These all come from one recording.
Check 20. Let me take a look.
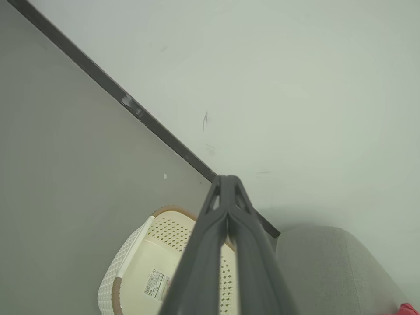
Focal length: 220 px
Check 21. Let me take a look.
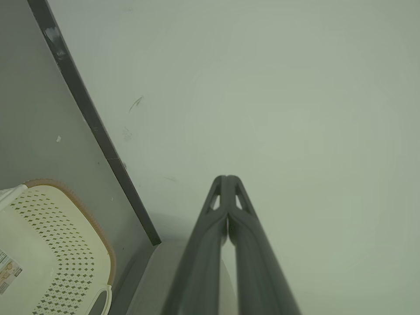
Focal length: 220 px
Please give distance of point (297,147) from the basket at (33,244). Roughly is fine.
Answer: Approximately 656 mm
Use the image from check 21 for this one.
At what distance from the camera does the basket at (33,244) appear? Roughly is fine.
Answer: Approximately 473 mm
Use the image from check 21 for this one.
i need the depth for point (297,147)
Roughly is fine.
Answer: Approximately 560 mm
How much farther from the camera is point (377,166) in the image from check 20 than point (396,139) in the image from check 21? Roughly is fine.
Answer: 72 mm
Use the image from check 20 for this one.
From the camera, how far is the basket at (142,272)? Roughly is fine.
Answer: Approximately 501 mm
